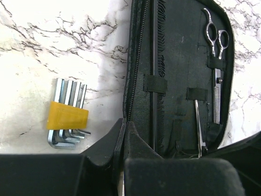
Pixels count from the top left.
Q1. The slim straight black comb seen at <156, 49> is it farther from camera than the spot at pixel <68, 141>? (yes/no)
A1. Yes

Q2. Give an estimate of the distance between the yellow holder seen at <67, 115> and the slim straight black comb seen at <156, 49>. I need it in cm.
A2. 10.9 centimeters

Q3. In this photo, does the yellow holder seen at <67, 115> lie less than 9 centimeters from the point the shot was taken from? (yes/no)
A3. No

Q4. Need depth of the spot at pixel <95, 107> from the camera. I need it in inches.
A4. 6.9 inches

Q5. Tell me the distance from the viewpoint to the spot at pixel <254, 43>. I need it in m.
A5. 0.332 meters

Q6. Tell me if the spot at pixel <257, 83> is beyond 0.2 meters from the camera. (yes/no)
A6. Yes

